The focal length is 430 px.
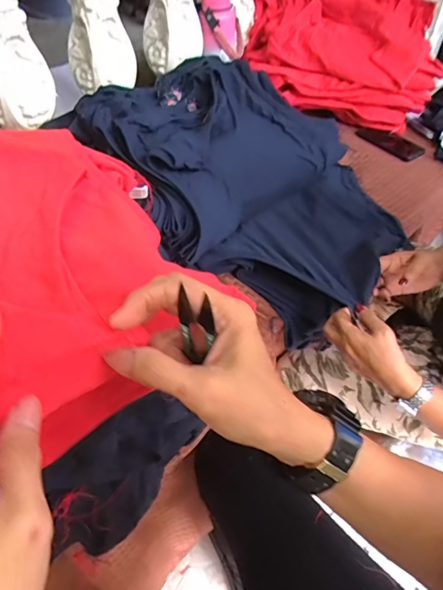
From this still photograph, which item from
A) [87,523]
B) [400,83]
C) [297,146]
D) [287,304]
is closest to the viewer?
[87,523]

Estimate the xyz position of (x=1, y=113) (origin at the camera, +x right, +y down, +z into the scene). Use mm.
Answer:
(-421, -347, 818)

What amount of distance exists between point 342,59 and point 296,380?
84.7 cm

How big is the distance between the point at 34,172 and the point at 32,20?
251.8cm

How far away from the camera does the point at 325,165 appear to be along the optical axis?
3.011 feet

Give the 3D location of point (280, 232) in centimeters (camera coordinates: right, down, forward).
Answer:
(10.5, -11.2, 76.5)

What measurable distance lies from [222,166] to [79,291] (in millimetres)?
527

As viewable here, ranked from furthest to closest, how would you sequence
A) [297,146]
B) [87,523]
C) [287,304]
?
[297,146]
[287,304]
[87,523]

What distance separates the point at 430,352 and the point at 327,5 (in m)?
0.948

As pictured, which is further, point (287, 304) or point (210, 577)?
point (210, 577)

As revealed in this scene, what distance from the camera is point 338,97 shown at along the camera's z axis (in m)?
1.066

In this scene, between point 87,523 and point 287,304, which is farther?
point 287,304

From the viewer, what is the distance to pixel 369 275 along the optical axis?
0.657 meters

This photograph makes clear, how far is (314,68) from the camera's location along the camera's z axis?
1.061m

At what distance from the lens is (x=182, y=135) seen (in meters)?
0.765

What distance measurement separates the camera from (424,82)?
109.3cm

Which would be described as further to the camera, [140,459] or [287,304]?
[287,304]

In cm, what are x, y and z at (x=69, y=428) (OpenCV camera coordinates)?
(-10.9, 9.6, 30.9)

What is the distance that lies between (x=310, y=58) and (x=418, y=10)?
357 mm

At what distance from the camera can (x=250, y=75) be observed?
2.998ft

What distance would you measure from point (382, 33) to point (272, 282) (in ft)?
2.662

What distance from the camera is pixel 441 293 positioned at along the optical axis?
34.49 inches

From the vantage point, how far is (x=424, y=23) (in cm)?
115.9
